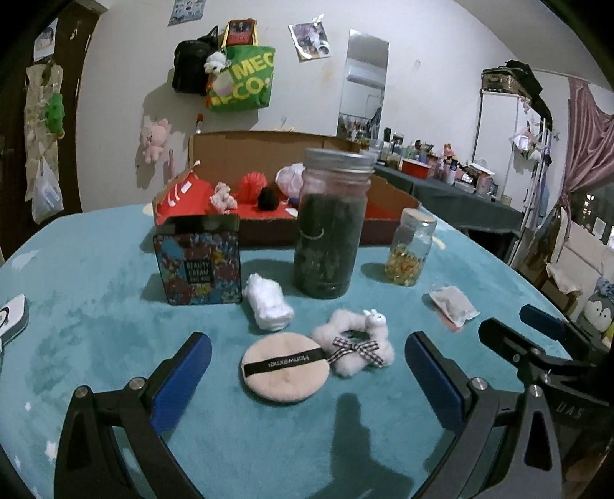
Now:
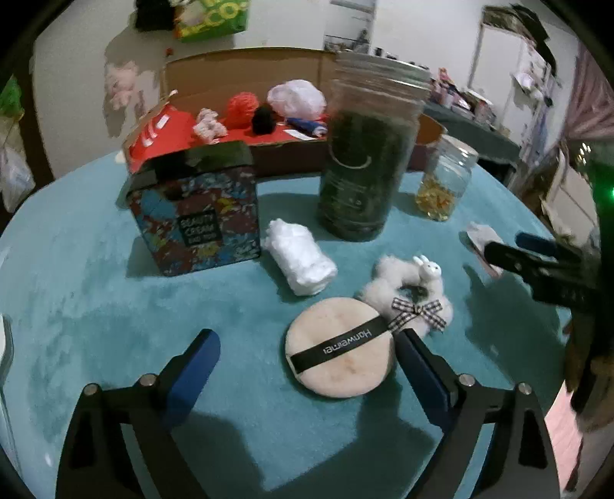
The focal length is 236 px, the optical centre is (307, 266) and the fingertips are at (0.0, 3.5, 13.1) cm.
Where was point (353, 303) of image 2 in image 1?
[300, 337]
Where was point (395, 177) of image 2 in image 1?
[347, 245]
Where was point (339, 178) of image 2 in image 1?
[305, 247]
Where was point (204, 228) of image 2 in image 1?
[202, 272]
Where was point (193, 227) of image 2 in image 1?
[195, 269]
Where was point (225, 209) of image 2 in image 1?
[217, 260]
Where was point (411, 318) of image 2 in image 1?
[347, 352]
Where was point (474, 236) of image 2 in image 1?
[435, 296]
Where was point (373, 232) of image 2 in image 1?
[335, 292]
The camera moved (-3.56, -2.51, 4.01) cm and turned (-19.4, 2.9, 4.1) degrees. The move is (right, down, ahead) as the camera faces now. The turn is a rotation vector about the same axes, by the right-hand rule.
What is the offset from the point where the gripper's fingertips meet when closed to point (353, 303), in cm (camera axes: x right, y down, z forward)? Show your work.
Same point in image 1: (300, 337)
Lens distortion: small
Corrected for the turn = (300, 337) rotated by (19.4, -2.9, -4.1) degrees = (291, 256)
Parallax in x = 291 - 353 = -62 px
Pixels from centre = 291 - 307 = -16 px
Depth = (focal length * move right - pixels from centre * move ahead) / parallax = (236 * (-3.56) - (-16) * 4.01) / (-62) = (-840.16 - (-64.16)) / (-62) = -776 / (-62) = 12.5 cm
Right of the camera = (x - centre x) * depth / focal length = (353 - 307) * 12.5 / 236 = 2.4 cm
Down from the camera = (y - centre y) * depth / focal length = (303 - 266) * 12.5 / 236 = 2.0 cm
Offset = (right, down, depth) - fingertips = (2.4, 2.0, 12.5) - (0.0, 3.5, 13.1) = (2.4, -1.5, -0.6) cm
Between the fingers? maybe
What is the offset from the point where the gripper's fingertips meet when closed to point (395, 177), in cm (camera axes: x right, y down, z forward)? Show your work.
Same point in image 1: (347, 245)
Lens distortion: too large to triangulate
Estimated depth ≈ 13.4 cm
Right of the camera ≈ 5.6 cm
Down from the camera ≈ -5.6 cm
Offset = (right, down, depth) - fingertips = (5.6, -5.6, 13.4) - (0.0, 3.5, 13.1) = (5.6, -9.1, 0.3) cm
Between the fingers? no
